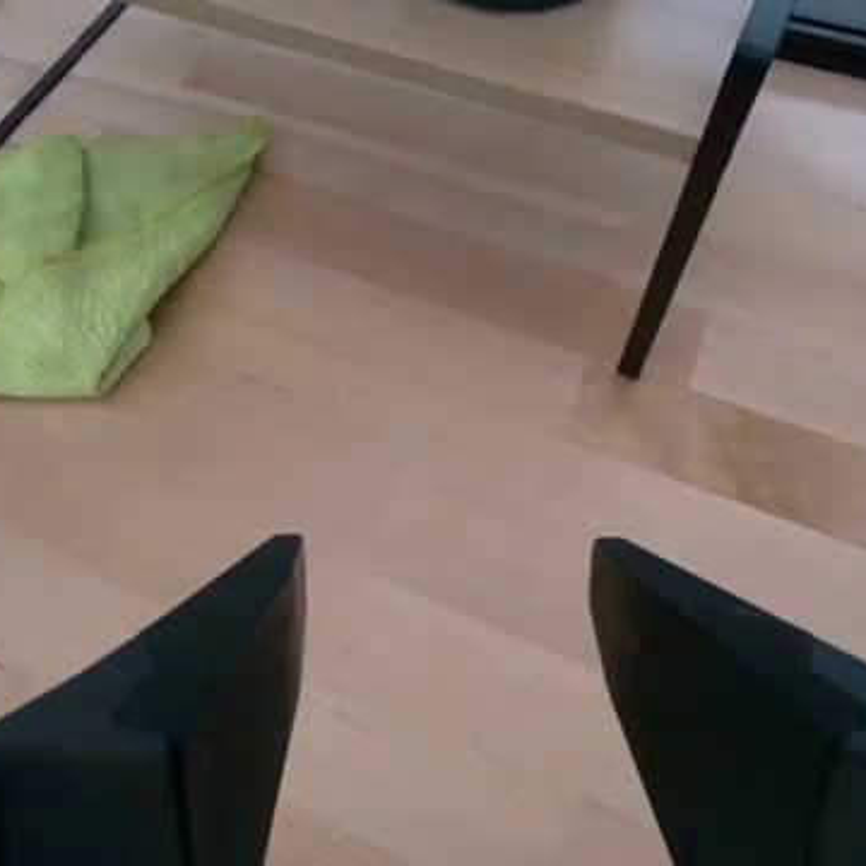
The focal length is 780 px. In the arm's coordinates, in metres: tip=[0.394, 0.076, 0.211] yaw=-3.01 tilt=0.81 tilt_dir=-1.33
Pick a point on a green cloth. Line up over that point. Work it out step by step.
Green cloth: at (78, 224)
Going straight down, the gripper lands at: (482, 722)
Offset right in the picture ~ -0.208 m
Offset up in the picture ~ 0.251 m
Picture right, in the arm's axes = (cos(yaw), sin(yaw)) = (cos(-3.01), sin(-3.01)) = (-0.991, -0.131)
Picture up, in the arm's axes = (-sin(yaw), cos(yaw)) = (0.131, -0.991)
Move = offset right * picture right + offset up * picture up = -0.208 * (-0.991, -0.131) + 0.251 * (0.131, -0.991) = (0.239, -0.221) m
New position = tip + move = (0.394, 0.076) + (0.239, -0.221) = (0.633, -0.145) m
Distance to move = sqrt(0.239**2 + (-0.221)**2) = 0.326 m
Already lined up (within 0.02 m)? 0.326 >= 0.02, so no
